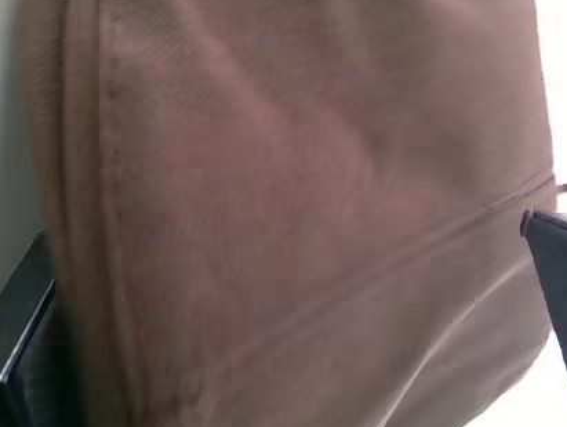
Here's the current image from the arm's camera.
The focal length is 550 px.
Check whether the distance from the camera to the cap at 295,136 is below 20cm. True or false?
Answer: True
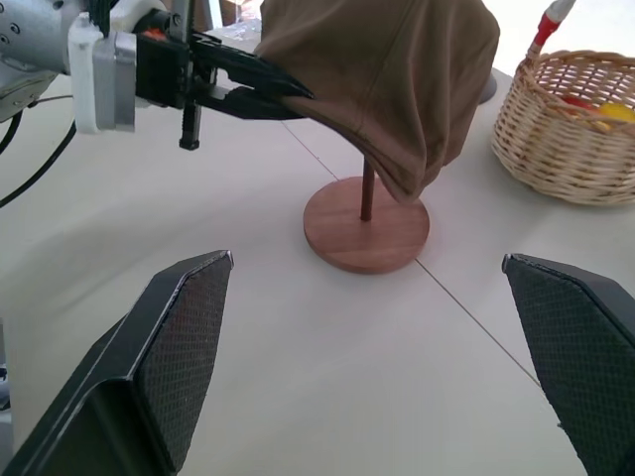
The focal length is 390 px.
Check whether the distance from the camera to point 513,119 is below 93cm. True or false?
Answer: True
